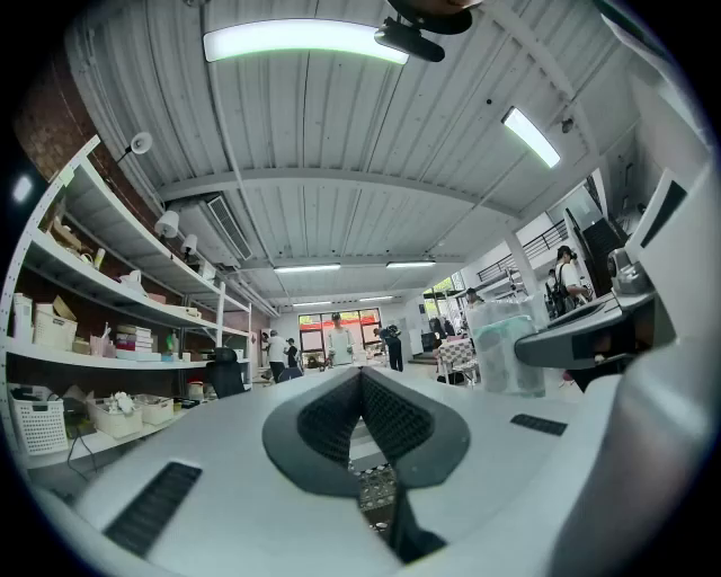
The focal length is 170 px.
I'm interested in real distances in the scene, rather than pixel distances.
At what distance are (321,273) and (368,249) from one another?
1.369 meters

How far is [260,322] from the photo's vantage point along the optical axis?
495.6cm

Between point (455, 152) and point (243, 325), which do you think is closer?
point (455, 152)

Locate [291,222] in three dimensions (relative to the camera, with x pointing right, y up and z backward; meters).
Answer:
(-1.028, 0.974, -2.387)

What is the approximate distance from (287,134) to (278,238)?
1.715 meters

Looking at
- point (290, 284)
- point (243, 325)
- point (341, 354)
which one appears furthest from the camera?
point (290, 284)

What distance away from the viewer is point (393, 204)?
7.767 feet

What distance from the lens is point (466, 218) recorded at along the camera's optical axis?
2.643 metres

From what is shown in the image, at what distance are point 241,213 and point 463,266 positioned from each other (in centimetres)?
546.6

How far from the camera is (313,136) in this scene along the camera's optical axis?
1.293 m

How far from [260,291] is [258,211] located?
3174mm

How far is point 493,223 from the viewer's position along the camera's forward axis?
297.2 cm

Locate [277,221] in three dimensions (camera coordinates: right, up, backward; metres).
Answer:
(-1.209, 0.972, -2.296)

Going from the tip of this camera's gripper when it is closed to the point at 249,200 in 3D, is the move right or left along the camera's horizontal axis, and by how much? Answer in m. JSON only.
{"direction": "left", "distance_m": 1.408}

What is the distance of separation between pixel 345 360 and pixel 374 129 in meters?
3.130

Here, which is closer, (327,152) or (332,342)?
(327,152)

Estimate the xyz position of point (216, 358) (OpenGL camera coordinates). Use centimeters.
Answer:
(-136.8, -69.9, -127.7)

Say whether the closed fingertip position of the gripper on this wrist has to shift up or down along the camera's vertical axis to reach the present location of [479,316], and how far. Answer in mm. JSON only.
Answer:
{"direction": "up", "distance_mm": 25}

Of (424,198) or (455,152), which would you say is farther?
(424,198)

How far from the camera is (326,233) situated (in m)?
2.802

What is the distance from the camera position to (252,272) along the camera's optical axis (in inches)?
136.54

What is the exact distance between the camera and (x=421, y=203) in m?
2.391

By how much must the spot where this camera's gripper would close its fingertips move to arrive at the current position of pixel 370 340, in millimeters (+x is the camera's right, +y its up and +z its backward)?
(354, -1719, -5243)

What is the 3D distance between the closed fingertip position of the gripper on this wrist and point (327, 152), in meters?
2.029

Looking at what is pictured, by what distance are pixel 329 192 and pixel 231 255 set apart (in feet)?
5.875

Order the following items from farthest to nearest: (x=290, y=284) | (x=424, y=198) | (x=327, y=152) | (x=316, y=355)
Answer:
(x=316, y=355)
(x=290, y=284)
(x=424, y=198)
(x=327, y=152)

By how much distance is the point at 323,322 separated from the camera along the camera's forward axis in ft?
17.834
